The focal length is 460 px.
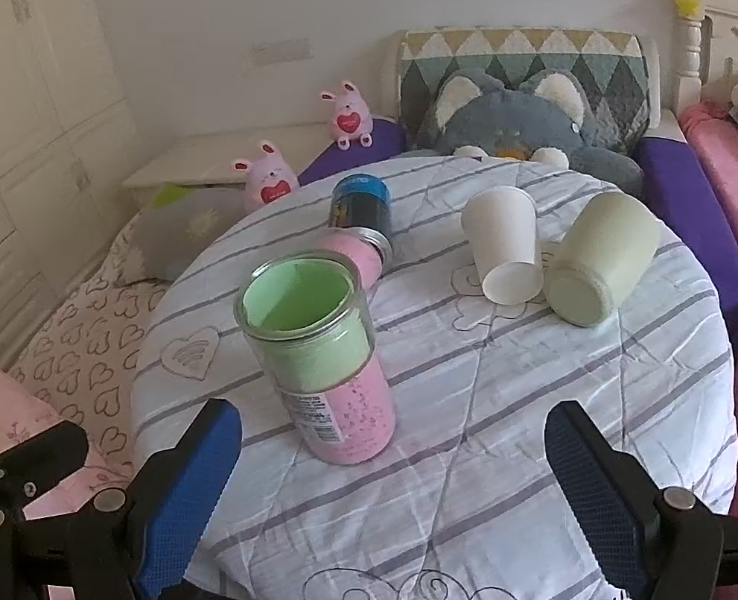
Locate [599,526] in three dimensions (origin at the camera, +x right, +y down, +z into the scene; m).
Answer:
(0.047, 0.047, 0.078)

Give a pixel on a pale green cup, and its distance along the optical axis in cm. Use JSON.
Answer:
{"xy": [601, 257], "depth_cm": 31.4}

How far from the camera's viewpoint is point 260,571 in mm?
252

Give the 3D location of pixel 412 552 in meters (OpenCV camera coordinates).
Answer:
(0.024, 0.147, 0.238)

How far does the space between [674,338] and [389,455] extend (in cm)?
24.1

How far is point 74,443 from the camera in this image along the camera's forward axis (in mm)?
136

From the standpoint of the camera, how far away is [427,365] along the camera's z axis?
0.347 meters

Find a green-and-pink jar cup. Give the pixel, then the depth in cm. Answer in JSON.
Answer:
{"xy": [325, 358], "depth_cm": 22.5}

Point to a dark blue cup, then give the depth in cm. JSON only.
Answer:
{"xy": [360, 201], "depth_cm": 44.2}

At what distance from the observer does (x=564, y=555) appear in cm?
21.5

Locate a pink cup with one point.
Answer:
[359,253]

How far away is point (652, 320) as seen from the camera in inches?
12.85

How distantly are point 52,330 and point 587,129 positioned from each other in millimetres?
1665

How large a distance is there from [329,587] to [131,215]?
7.147 ft

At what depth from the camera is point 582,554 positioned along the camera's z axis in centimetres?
21.3

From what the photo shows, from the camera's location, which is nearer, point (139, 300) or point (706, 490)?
point (706, 490)

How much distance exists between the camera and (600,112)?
3.116 feet

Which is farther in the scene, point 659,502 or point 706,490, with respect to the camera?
point 706,490

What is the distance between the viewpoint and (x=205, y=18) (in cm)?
143.1

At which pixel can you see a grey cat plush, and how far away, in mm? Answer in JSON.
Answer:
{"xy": [519, 127], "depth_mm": 950}

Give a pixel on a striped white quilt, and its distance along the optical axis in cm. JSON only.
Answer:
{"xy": [474, 447], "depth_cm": 28.2}

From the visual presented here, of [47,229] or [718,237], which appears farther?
[47,229]

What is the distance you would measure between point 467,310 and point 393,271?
0.091 metres
